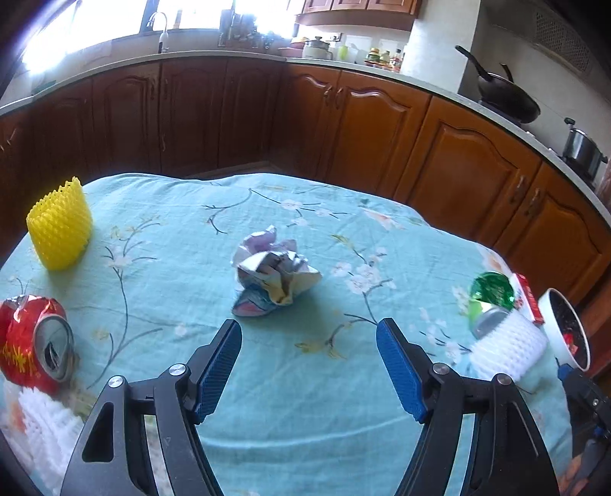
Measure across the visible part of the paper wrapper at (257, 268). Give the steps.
Real size ≈ 6.2 cm
Edge pixels: (239, 245), (286, 305)
Size in the image = √((286 - 239)² + (305 - 245)²) = 76 px
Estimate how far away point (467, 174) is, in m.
0.635
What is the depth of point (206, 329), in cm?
17.7
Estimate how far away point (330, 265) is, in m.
0.256
